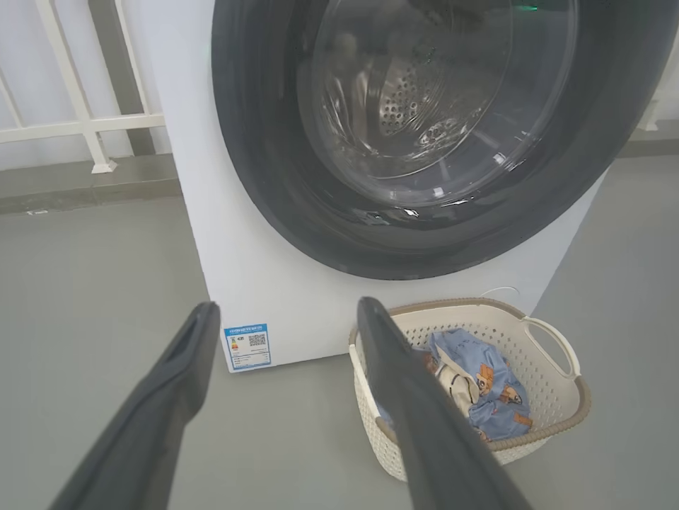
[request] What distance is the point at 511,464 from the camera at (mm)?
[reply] About 517 mm from the camera.
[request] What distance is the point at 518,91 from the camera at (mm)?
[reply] About 450 mm from the camera.
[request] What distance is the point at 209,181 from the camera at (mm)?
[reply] About 372 mm from the camera.
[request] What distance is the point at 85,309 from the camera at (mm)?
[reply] About 681 mm from the camera.
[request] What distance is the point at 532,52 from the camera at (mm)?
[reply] About 412 mm from the camera.
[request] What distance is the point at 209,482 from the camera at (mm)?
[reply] About 462 mm from the camera.
